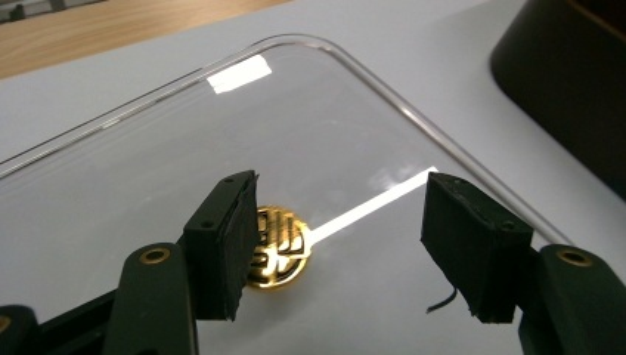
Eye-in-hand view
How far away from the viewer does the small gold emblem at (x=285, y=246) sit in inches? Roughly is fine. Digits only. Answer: 5
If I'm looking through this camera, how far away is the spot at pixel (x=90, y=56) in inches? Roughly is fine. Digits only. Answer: 8
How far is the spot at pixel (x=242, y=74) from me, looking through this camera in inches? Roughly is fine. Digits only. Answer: 8
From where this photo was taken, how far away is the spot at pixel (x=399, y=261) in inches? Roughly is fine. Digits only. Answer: 6
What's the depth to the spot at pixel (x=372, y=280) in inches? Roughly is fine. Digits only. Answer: 6
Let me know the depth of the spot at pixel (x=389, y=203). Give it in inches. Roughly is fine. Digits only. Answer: 7
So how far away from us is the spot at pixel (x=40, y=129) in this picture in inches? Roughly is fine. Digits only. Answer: 7
